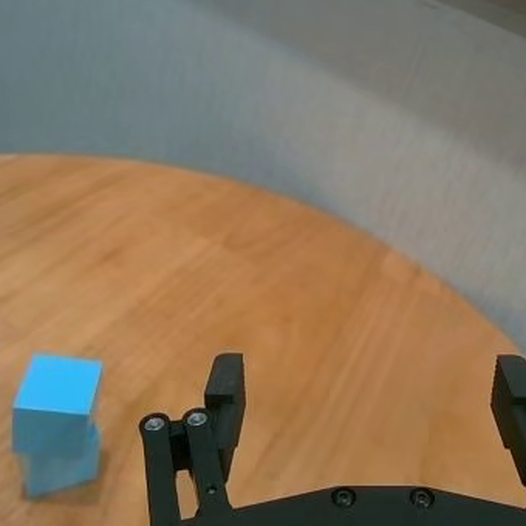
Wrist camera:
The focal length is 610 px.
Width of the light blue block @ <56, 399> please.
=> 3.0 centimeters
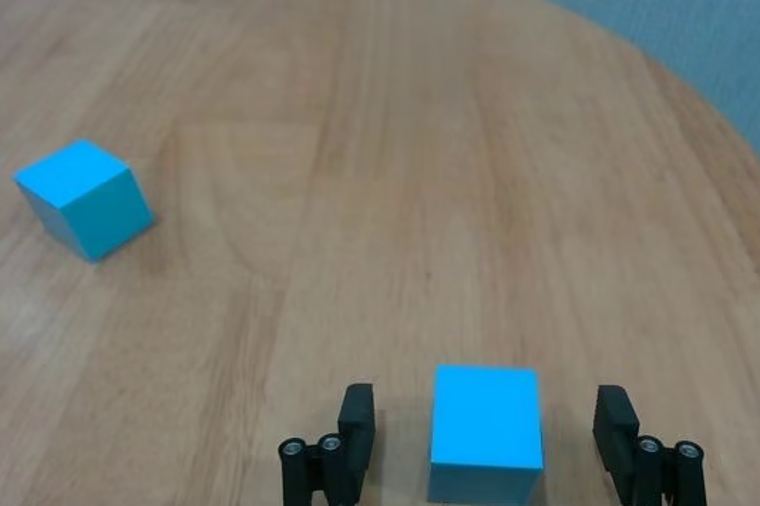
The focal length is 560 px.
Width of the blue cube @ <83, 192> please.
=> 4.1 centimeters
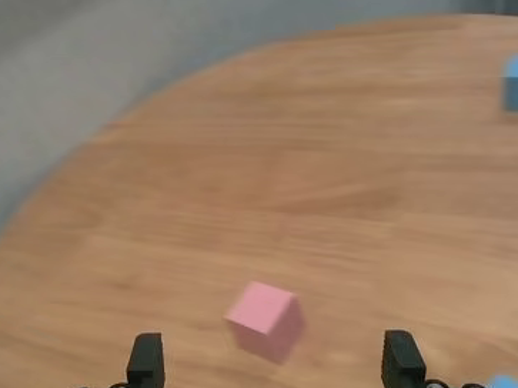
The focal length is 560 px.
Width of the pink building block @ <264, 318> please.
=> 4.2 centimeters
